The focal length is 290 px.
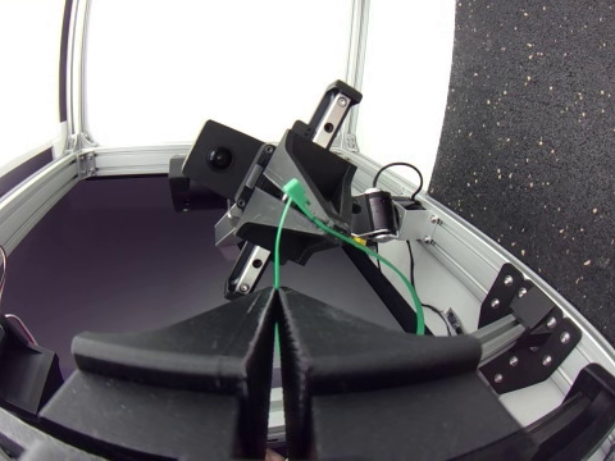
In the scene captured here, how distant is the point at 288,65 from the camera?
683 mm

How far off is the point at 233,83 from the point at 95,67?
0.384 m

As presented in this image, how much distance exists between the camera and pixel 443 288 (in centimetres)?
49.5

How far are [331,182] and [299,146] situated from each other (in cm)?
2.8

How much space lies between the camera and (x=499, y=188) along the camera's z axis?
1.179 feet

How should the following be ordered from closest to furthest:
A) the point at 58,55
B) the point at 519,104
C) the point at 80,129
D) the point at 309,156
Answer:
1. the point at 309,156
2. the point at 519,104
3. the point at 58,55
4. the point at 80,129

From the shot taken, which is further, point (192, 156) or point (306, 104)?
point (306, 104)

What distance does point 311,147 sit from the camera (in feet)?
0.537

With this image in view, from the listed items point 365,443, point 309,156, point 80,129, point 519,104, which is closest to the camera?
point 365,443

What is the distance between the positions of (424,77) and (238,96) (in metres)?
0.460

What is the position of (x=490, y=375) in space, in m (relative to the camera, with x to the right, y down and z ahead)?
(0.274, 0.215, 0.329)

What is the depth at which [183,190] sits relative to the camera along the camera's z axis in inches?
9.60

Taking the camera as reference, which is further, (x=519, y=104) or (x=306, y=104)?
(x=306, y=104)

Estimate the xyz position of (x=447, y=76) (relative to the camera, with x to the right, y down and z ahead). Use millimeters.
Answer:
(262, -273, 431)

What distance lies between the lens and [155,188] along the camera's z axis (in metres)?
2.650

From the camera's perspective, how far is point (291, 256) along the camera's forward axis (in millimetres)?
177

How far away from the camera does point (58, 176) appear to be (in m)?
0.463

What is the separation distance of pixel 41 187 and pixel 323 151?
58.5 centimetres

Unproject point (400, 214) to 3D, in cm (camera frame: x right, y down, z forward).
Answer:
(15.9, -2.6, 48.1)

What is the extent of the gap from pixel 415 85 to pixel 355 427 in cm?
62.4

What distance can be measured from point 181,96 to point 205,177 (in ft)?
1.945

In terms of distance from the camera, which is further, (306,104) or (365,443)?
(306,104)

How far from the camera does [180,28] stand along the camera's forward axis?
1.786 feet
